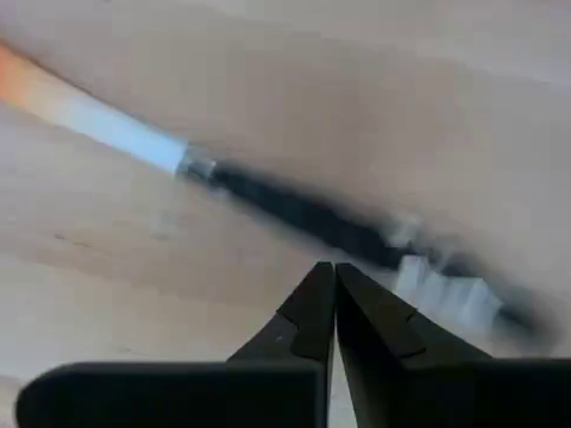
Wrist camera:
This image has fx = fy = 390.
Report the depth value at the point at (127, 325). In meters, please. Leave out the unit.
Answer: 0.133
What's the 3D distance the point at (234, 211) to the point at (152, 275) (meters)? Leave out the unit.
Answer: 0.035
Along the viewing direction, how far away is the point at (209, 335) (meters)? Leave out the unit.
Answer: 0.131
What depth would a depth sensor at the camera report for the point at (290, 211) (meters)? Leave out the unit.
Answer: 0.121
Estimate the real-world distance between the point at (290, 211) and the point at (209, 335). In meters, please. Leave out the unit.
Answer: 0.051
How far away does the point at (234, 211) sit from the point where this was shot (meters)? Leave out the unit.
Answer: 0.123
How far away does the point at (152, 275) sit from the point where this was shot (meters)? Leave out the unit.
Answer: 0.129
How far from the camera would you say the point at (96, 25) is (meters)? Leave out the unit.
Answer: 0.116
